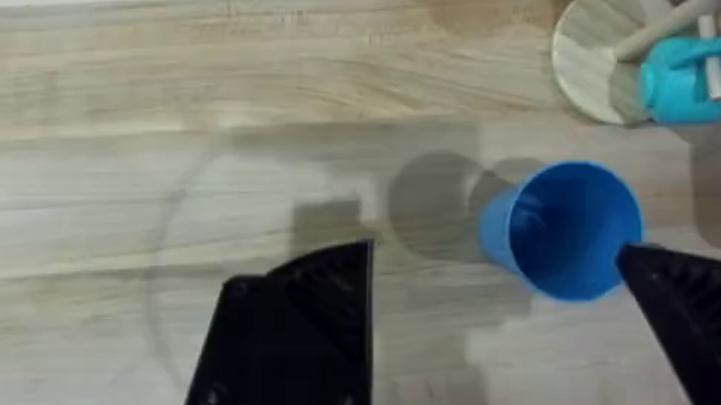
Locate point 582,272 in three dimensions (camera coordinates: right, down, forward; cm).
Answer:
(13.1, 4.1, 31.4)

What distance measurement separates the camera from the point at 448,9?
15.40 inches

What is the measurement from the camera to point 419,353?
0.382 metres

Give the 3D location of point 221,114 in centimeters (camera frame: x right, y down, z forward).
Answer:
(-9.7, -6.1, 38.4)

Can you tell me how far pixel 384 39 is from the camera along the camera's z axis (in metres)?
0.389

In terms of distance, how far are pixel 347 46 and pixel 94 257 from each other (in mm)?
229

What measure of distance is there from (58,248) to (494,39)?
1.112 ft

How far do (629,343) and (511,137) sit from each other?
174 mm

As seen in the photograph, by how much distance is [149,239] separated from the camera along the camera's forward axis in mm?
379

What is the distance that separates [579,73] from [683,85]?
0.273 ft

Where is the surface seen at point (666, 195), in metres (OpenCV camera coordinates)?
(0.225, -0.005, 0.391)

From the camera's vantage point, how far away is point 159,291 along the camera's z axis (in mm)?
377

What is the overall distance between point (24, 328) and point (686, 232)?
0.475 m

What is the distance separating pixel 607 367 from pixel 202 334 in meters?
0.292

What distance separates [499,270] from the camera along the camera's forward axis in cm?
38.6

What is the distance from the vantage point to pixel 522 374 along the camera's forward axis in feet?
1.258

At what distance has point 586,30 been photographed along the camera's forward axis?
1.263ft

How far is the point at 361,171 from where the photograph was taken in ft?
1.264
